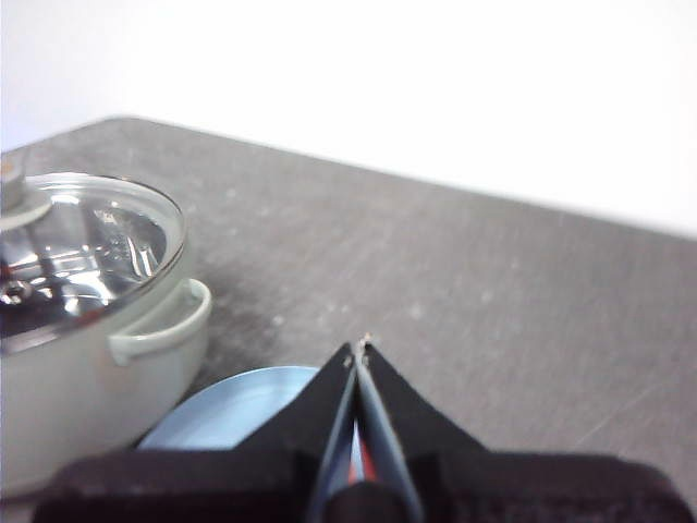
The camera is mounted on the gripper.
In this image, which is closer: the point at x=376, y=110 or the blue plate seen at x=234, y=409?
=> The blue plate seen at x=234, y=409.
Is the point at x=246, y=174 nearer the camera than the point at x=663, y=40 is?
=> No.
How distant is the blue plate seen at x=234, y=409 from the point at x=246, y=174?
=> That's roughly 49.5 centimetres.
